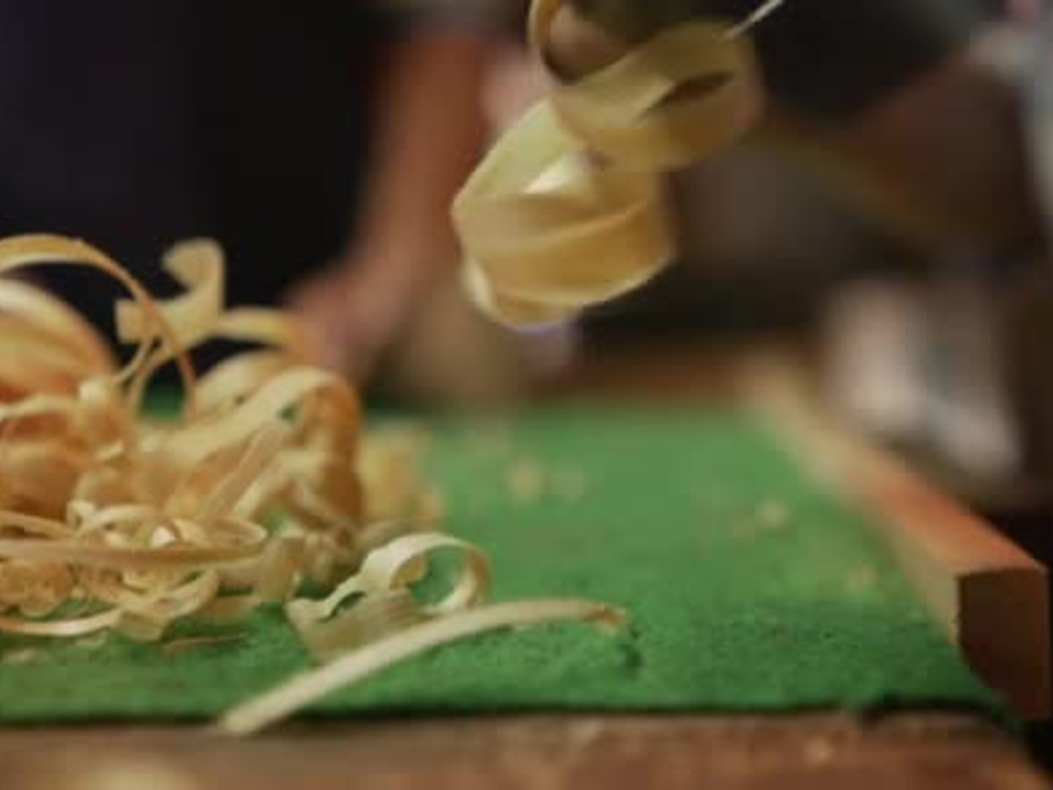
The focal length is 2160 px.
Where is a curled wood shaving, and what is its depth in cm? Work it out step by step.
Location: (597, 159)
Edges: (495, 315), (691, 22)
Size in the image = √((691 − 495)² + (315 − 22)²) = 353 px
True size ≈ 9.4 cm
Depth = focal length × true size / size in the image = 2160 × 9.4 / 353 = 57.5 cm
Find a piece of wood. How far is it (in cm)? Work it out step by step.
Location: (928, 541)
Edges: (756, 361), (1051, 713)
Size in the image = √((1051 − 756)² + (713 − 361)²) = 459 px
True size ≈ 11.9 cm
Depth = focal length × true size / size in the image = 2160 × 11.9 / 459 = 56.0 cm
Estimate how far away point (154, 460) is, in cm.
56.4
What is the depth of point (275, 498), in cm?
59.4
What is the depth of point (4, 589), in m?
0.533
